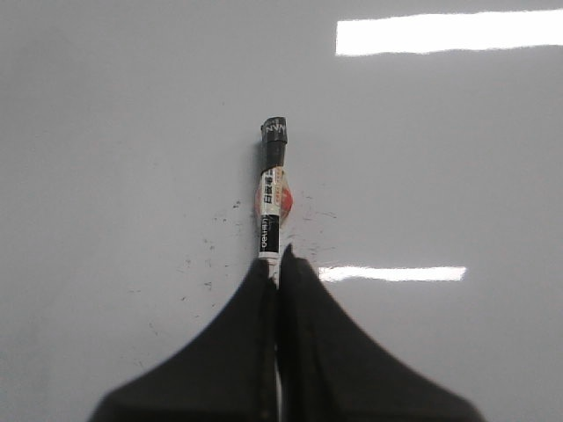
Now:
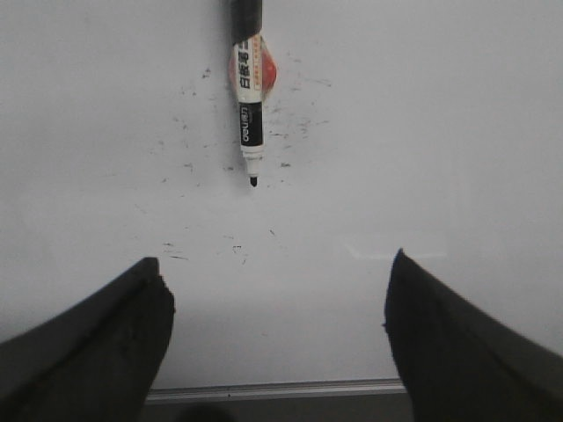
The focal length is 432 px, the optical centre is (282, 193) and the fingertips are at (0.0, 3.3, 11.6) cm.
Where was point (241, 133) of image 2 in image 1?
[260, 242]
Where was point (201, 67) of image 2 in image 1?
[233, 199]
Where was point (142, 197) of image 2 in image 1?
[158, 315]
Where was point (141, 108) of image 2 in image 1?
[178, 230]
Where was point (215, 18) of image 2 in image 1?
[249, 165]
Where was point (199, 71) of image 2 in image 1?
[231, 202]
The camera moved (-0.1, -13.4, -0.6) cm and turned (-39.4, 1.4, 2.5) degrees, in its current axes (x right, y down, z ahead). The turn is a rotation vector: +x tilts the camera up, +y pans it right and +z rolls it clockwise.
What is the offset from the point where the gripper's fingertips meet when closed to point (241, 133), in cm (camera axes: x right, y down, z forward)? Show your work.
In image 1: (260, 242)
Lens distortion: small
Corrected for the turn = (260, 242) rotated by (39.4, -1.4, -2.5) degrees = (239, -85)
Parallax in y = -85 - 133 = -218 px
Pixels from centre = -85 - 193 = -278 px
Depth = (focal length * move down - pixels from centre * move ahead) / parallax = (432 * (-13.4) - (-278) * (-0.6)) / (-218) = (-5788.8 - 166.8) / (-218) = -5955.6 / (-218) = 27.3 cm
Right of the camera = (x - centre x) * depth / focal length = (241 - 282) * 27.3 / 432 = -2.6 cm
Down from the camera = (y - centre y) * depth / focal length = (133 - 193) * 27.3 / 432 = -3.8 cm
From the fingertips = (right, down, depth) - fingertips = (-2.6, -3.8, 27.3) - (0.0, 3.3, 11.6) = (-2.6, -7.1, 15.7) cm
Between the fingers? no
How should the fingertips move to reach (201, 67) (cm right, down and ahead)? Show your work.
In image 1: (233, 199)
Lens distortion: small
Corrected for the turn = (233, 199) rotated by (39.4, -1.4, -2.5) degrees = (199, -149)
Parallax in y = -149 - 67 = -216 px
Pixels from centre = -149 - 193 = -342 px
Depth = (focal length * move down - pixels from centre * move ahead) / parallax = (432 * (-13.4) - (-342) * (-0.6)) / (-216) = (-5788.8 - 205.2) / (-216) = -5994 / (-216) = 27.8 cm
Right of the camera = (x - centre x) * depth / focal length = (201 - 282) * 27.8 / 432 = -5.2 cm
Down from the camera = (y - centre y) * depth / focal length = (67 - 193) * 27.8 / 432 = -8.1 cm
From the fingertips = (right, down, depth) - fingertips = (-5.2, -8.1, 27.8) - (0.0, 3.3, 11.6) = (-5.2, -11.4, 16.2) cm
Between the fingers? no
